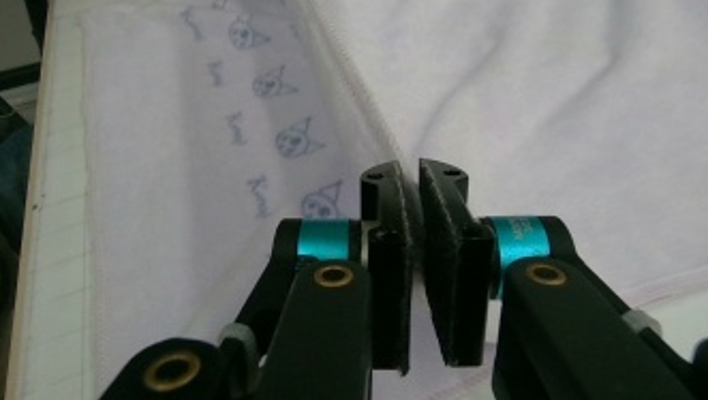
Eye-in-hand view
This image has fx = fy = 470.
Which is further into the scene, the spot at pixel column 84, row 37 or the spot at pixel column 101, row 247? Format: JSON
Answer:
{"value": "spot at pixel column 84, row 37"}
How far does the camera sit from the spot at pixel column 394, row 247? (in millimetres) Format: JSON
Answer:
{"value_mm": 85}
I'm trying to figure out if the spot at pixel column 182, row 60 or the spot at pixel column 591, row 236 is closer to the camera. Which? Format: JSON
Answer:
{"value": "spot at pixel column 591, row 236"}
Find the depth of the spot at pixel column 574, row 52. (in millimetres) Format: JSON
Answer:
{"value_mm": 275}
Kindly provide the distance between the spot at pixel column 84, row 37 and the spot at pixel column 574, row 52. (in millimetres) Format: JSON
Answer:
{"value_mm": 337}
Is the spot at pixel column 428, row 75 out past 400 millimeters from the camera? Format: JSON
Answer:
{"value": false}
